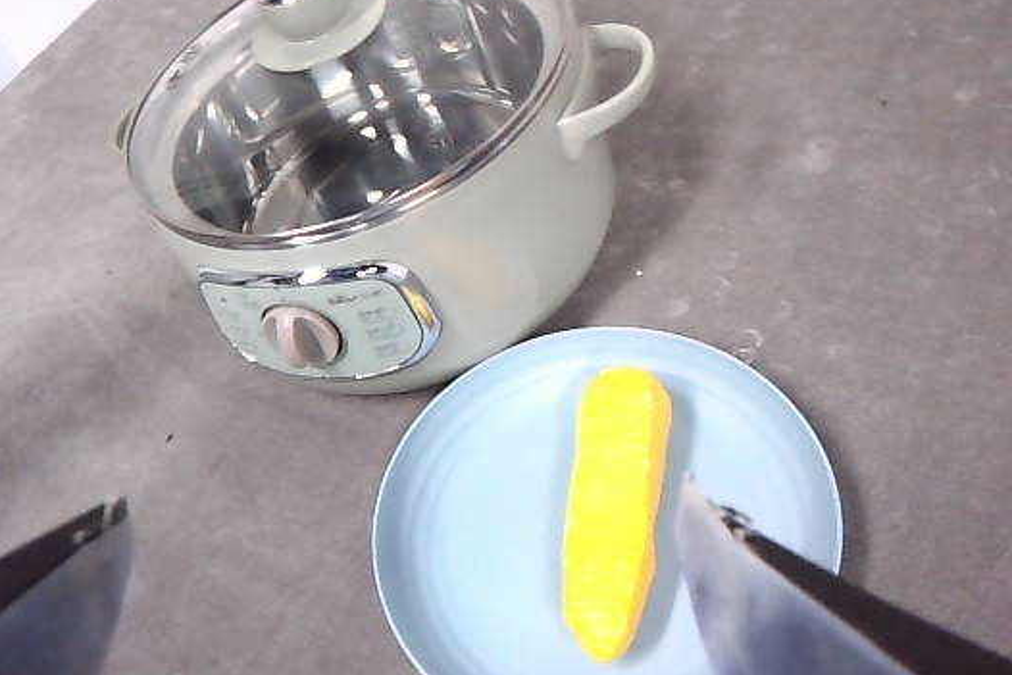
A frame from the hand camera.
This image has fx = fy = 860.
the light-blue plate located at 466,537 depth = 41 cm.
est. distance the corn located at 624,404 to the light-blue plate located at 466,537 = 10 cm.
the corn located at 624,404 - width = 4 cm.
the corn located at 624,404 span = 13 cm.
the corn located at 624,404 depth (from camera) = 38 cm.
